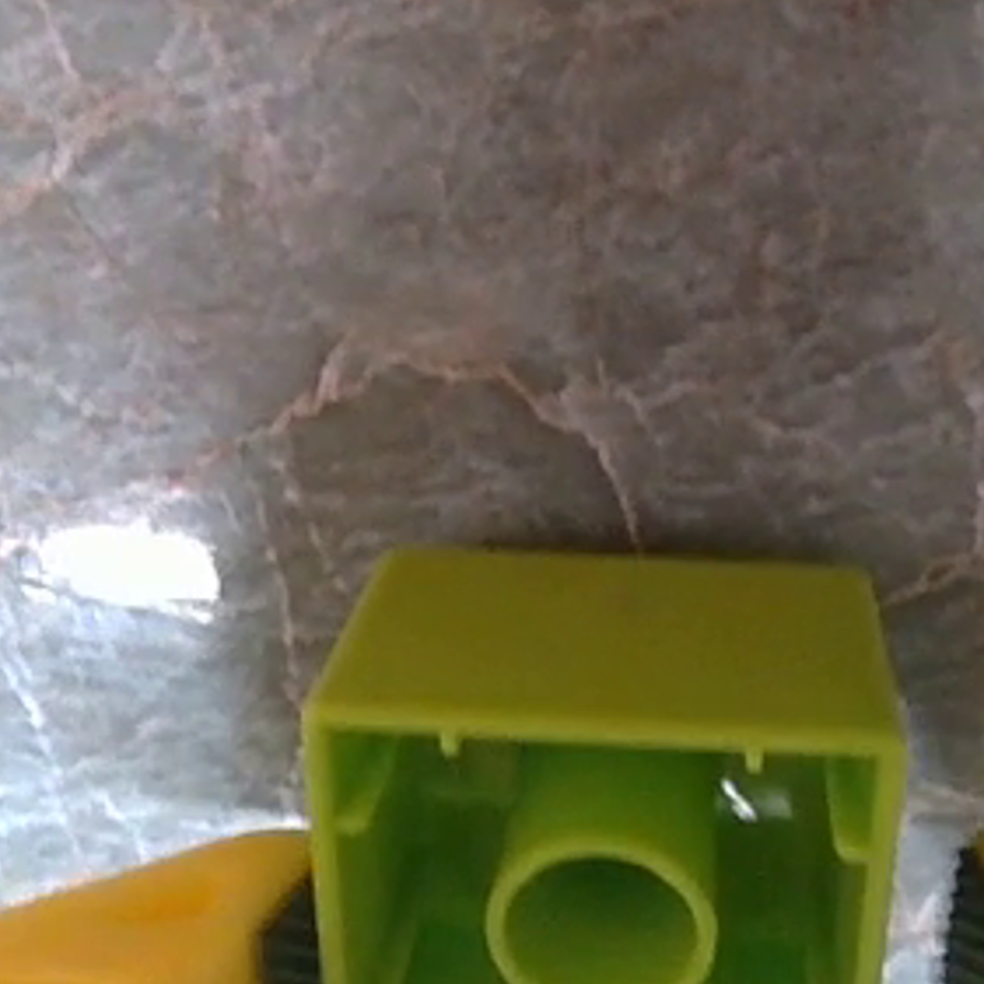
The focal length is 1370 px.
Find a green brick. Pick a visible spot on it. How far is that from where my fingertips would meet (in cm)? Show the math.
Where the fingertips would meet: at (646, 892), depth ≈ 9.3 cm
Green brick: at (607, 775), depth ≈ 7.9 cm
Forward = object depth − fingertip depth = 7.9 − 9.3 = -1.4 cm
Right of the fingertips ≈ -0.2 cm
Down from the fingertips ≈ -1.2 cm
Distance = √(forward² + right² + down²) = √((-1.4)² + (-0.2)² + (-1.2)²) = 1.9 cm
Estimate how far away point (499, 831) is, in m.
0.092
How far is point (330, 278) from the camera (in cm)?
8.8
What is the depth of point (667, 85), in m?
0.083
